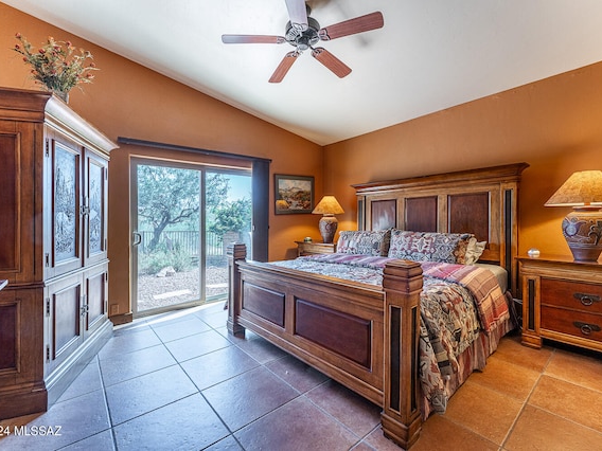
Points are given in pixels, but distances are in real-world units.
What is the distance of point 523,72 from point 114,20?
3.98 meters

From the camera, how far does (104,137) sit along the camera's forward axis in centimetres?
263

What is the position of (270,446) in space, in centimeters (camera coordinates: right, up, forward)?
(-15, -114, 148)

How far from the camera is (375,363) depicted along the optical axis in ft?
5.40

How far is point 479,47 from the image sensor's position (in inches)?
94.1

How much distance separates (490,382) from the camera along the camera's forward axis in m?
1.98

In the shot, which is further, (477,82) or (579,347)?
(477,82)

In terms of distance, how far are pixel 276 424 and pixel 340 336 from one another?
2.04 feet

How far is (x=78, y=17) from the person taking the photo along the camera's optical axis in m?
2.86

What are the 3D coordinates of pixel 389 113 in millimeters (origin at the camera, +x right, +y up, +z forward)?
(1183, 1484, 3731)

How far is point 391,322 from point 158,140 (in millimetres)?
3402

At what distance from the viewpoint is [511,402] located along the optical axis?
5.76 ft

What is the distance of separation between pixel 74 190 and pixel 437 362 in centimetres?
284

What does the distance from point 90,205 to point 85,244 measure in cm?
34

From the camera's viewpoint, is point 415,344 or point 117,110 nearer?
point 415,344

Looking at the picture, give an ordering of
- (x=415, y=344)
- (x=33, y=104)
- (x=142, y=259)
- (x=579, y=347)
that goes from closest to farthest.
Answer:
(x=415, y=344)
(x=33, y=104)
(x=579, y=347)
(x=142, y=259)

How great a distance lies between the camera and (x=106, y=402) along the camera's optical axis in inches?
73.9

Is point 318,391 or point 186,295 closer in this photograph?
point 318,391

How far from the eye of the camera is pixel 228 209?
13.9ft

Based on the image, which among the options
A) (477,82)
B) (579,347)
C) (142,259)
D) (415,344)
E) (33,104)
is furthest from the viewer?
(142,259)

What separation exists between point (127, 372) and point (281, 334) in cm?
121

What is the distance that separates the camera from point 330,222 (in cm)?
437

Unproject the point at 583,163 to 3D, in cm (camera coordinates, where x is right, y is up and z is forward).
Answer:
(266, 58, 257)
